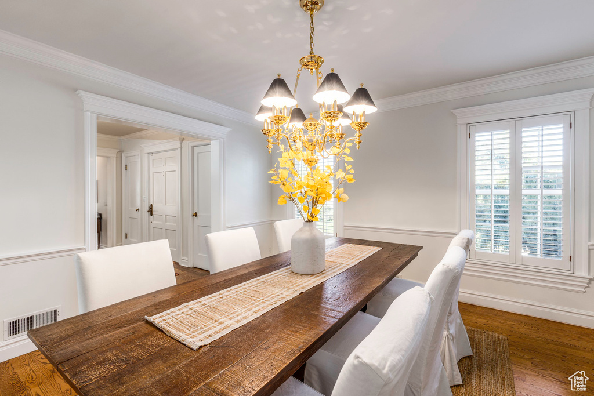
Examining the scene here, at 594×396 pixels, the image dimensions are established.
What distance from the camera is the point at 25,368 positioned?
204 cm

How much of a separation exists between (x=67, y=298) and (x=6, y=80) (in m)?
1.82

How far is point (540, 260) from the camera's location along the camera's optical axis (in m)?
2.74

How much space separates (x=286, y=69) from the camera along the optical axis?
104 inches

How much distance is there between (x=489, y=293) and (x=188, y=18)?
382cm

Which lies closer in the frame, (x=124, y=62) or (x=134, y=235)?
(x=124, y=62)

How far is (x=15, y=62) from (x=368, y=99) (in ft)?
8.90

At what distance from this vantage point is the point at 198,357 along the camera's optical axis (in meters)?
0.85

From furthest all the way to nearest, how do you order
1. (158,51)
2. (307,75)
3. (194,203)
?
(194,203) → (307,75) → (158,51)

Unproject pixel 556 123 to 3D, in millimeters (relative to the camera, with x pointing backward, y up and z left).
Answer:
(-2658, 719, -2507)

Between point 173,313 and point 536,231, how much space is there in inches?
131

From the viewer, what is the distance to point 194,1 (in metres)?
1.71

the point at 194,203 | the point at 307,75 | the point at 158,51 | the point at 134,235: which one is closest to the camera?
the point at 158,51

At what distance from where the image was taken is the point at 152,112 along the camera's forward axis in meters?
2.95

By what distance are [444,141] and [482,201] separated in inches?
31.3

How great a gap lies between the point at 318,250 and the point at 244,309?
0.60m

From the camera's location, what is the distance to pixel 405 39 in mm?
2127

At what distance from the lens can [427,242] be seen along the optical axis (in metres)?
3.35

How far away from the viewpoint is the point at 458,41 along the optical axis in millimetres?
2176

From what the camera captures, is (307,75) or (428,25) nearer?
(428,25)

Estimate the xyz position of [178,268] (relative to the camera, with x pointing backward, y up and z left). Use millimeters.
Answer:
(-4500, -1150, 1934)

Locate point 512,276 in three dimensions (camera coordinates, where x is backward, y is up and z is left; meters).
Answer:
(-2.88, -0.83, -2.26)

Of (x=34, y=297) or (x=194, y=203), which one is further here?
(x=194, y=203)
